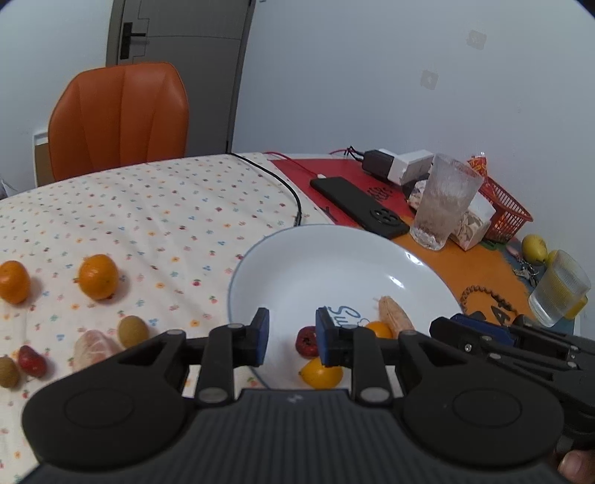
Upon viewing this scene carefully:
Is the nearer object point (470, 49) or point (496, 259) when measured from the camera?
point (496, 259)

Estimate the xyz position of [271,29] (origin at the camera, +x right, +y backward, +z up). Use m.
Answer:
(-0.124, -1.183, 1.217)

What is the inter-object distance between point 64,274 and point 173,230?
13.7 centimetres

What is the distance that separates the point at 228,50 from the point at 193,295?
180.3 centimetres

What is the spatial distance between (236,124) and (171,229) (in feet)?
5.67

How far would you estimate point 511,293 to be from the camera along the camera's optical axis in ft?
1.09

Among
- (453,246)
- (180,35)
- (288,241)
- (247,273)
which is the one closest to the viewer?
(247,273)

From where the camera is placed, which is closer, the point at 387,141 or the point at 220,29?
the point at 387,141

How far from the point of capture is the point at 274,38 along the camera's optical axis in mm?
1189

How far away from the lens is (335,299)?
25.4cm

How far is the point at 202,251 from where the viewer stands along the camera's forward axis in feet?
0.91

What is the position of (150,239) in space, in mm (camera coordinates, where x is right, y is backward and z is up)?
(-156, -272, 9)

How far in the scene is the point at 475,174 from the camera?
324 millimetres

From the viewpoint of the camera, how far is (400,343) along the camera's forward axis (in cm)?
9.6

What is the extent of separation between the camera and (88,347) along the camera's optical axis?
14.9 cm

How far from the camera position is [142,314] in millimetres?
202

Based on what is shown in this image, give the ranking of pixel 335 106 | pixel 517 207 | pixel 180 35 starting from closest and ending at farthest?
pixel 517 207 → pixel 335 106 → pixel 180 35

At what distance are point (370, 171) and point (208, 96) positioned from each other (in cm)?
152.1

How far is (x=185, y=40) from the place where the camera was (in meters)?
1.23

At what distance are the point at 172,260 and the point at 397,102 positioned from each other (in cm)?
81.1

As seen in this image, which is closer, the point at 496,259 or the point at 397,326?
the point at 397,326

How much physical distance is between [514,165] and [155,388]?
75.8 cm

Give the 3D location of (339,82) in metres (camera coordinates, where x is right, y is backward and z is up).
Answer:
(0.176, -0.922, 0.642)
